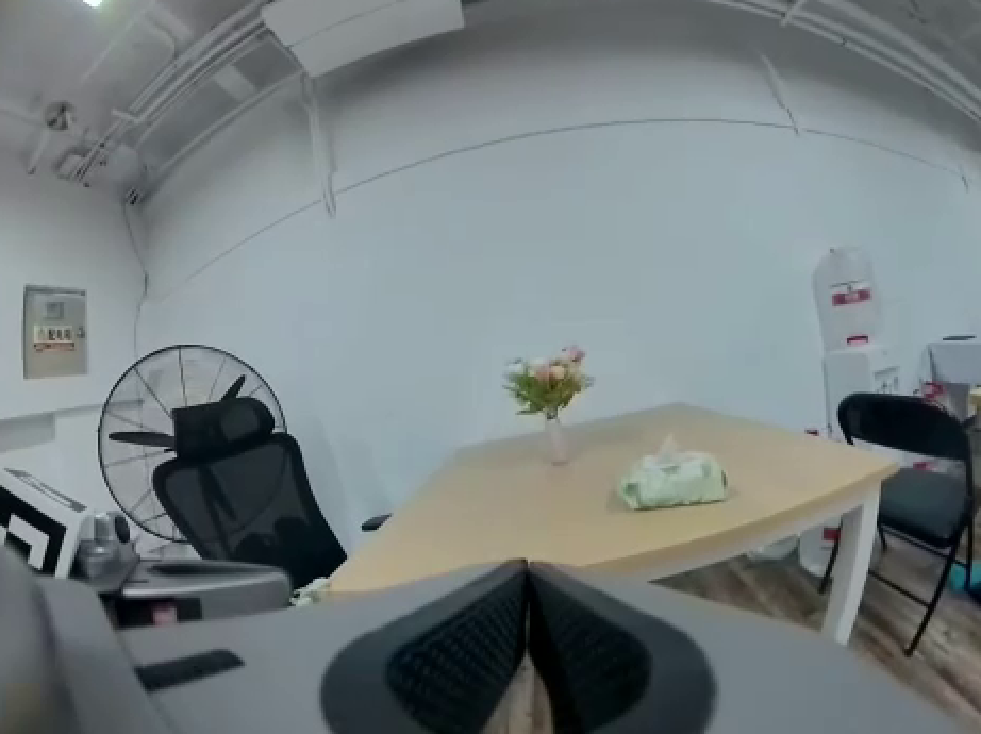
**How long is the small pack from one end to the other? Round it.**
Around 16 centimeters.

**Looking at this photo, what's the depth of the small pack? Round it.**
Around 46 centimeters.

